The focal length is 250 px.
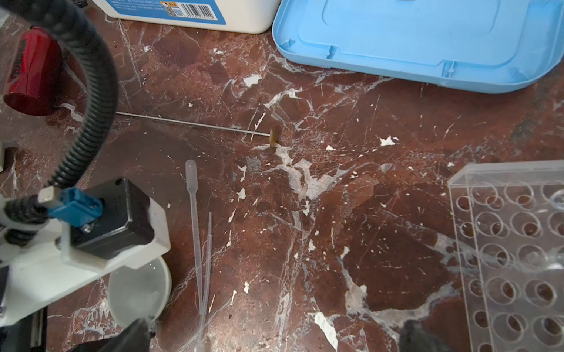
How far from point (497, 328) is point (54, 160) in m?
0.490

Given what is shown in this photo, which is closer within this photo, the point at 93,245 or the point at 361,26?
the point at 93,245

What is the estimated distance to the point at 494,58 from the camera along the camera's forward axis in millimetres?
227

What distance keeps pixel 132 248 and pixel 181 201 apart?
0.421 feet

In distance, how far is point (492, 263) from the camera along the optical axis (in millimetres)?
185

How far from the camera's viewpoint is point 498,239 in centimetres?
18.9

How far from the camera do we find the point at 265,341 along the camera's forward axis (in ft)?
0.664

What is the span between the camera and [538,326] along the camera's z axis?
0.168 m

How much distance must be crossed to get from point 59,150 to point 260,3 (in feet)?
1.035

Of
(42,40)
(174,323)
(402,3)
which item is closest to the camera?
(174,323)

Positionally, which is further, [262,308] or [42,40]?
[42,40]

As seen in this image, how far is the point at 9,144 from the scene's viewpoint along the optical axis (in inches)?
13.94

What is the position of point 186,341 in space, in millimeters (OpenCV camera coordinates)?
(-87, 141, 216)

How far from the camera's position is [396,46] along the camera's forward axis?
9.83 inches

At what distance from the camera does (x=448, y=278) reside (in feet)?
0.622

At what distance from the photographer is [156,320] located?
0.746 feet

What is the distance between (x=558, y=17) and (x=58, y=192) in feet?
1.224

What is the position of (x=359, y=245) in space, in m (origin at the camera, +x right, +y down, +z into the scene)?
(0.064, 0.055, 0.210)

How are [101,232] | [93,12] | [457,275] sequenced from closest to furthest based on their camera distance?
[101,232] → [457,275] → [93,12]

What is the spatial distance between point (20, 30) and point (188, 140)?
0.447 metres

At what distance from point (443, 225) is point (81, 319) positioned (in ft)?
1.162

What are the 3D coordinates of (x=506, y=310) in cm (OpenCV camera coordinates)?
(15.3, 8.7, 17.5)

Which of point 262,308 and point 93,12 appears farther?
point 93,12
